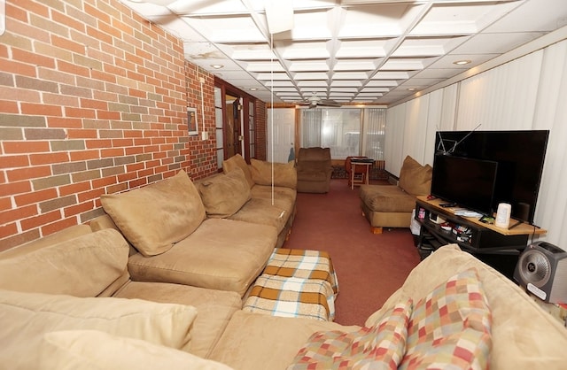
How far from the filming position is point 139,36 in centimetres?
222

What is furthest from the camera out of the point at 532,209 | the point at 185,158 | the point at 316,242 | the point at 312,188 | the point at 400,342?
the point at 312,188

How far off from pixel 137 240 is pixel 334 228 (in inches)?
113

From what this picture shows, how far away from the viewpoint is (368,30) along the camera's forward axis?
2.38 meters

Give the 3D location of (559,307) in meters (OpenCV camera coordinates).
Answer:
(1.83, 0.81, 1.79)

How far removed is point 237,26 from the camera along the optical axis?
243 centimetres

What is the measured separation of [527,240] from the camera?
2391 millimetres

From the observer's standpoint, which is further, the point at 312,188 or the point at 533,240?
the point at 312,188

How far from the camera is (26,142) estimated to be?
4.54ft

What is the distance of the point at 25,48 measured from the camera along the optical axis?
53.7 inches

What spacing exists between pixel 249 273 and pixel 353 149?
7261 millimetres

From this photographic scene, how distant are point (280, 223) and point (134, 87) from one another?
1853 millimetres

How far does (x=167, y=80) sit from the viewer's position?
264cm

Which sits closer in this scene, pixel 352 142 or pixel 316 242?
pixel 316 242

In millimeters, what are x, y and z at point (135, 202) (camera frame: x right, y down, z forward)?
(-975, 114, 1784)

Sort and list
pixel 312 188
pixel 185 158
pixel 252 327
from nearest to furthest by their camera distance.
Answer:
pixel 252 327, pixel 185 158, pixel 312 188

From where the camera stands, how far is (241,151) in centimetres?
587

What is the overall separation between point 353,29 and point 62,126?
231 centimetres

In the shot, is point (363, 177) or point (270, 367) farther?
point (363, 177)

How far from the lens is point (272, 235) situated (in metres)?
2.35

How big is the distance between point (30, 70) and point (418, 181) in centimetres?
410

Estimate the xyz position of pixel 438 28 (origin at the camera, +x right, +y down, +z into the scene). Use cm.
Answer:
(133, -134, 231)

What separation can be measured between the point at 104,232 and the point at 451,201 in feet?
11.0
